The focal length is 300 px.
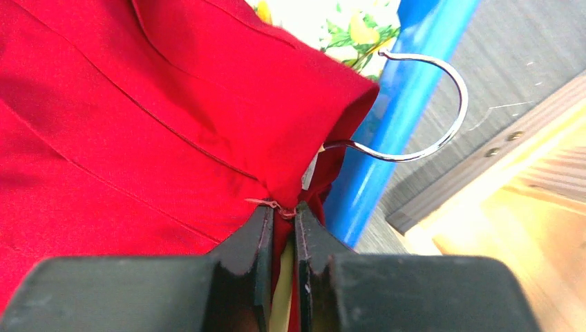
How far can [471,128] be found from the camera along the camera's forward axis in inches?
11.10

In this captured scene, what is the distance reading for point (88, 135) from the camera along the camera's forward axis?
0.178m

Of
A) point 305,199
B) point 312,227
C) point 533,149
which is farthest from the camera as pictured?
point 533,149

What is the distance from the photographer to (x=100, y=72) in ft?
0.598

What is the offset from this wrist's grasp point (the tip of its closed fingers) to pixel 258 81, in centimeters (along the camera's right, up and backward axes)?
(-1.3, 6.5, -0.9)

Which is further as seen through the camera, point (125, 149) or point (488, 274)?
point (125, 149)

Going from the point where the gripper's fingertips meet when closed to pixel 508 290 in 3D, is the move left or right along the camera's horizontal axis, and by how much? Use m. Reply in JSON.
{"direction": "right", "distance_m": 0.027}

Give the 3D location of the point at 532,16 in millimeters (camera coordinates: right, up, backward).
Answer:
(223, 141, -272)

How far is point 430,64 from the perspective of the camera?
152mm

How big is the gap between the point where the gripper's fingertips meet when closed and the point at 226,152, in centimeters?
4.5

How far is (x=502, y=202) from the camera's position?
279 millimetres

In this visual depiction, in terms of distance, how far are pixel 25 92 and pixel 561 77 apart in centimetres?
42.9

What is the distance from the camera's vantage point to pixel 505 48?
0.275m

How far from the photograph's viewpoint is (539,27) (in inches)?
10.73

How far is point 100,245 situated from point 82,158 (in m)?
0.053

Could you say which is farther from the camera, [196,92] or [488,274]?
[196,92]

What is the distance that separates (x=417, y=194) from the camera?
0.289 metres

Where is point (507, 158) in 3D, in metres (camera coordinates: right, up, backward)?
(0.173, 0.009, -0.235)

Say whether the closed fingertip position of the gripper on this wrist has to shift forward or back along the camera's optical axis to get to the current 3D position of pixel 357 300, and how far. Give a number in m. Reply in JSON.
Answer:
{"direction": "back", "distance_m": 0.116}

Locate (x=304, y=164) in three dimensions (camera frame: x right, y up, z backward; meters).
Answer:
(0.007, 0.002, -0.132)

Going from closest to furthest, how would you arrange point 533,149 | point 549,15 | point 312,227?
point 312,227, point 533,149, point 549,15

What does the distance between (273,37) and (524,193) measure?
0.217 m

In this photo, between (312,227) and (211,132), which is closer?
(312,227)

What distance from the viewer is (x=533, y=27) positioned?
0.894 feet

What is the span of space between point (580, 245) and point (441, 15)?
0.278 meters

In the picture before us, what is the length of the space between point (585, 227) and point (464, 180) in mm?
141

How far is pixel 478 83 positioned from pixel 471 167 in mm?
83
